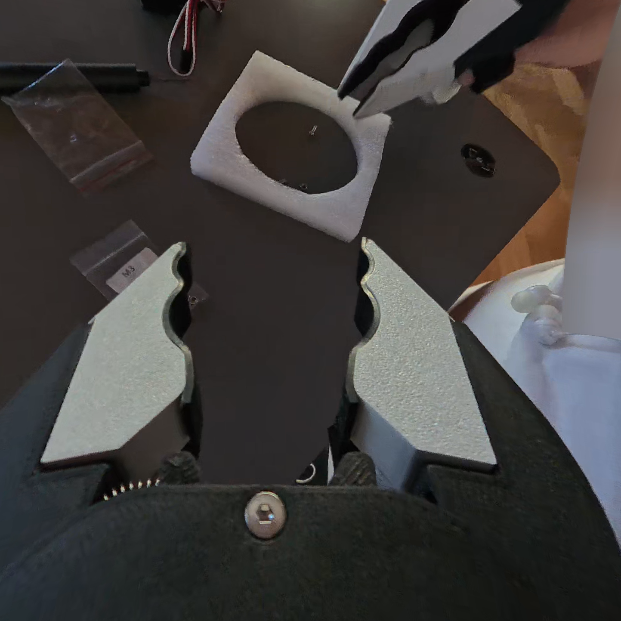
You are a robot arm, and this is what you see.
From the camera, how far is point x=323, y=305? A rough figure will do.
approx. 9 inches

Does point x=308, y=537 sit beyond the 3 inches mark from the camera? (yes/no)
no

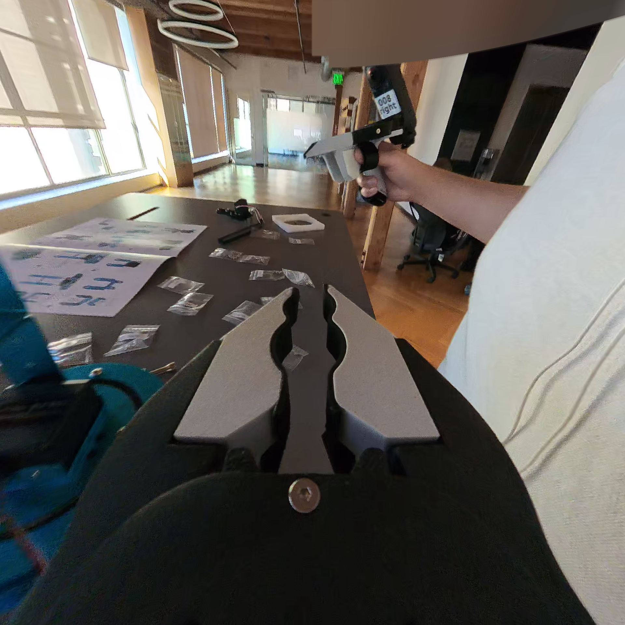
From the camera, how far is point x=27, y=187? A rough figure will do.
approx. 133 inches

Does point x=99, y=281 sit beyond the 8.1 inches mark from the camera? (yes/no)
yes

